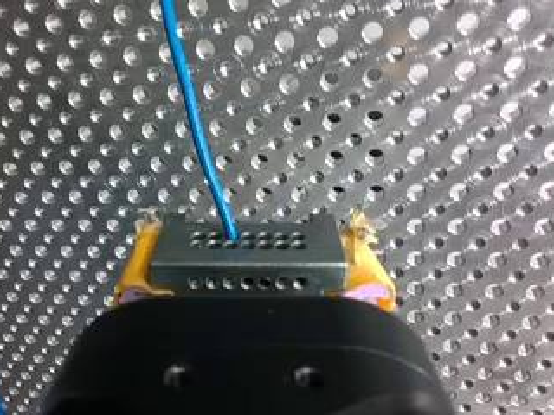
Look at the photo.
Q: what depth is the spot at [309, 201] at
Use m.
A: 0.284 m
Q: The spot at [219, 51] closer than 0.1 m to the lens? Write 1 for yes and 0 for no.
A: 0
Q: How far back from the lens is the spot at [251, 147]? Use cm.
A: 27.5 cm
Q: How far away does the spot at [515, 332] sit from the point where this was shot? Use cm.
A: 29.9 cm
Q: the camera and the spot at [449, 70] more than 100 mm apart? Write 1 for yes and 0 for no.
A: 1
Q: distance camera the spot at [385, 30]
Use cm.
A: 23.5 cm
